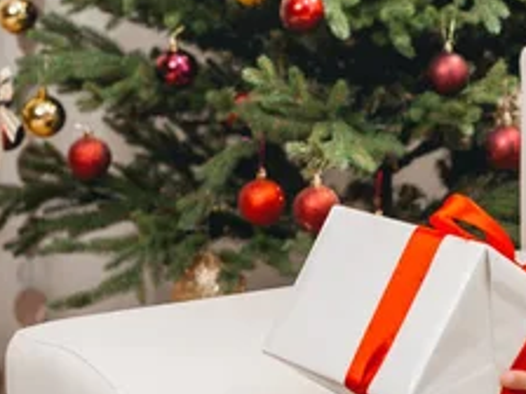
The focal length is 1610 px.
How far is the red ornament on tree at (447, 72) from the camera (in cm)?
239.8
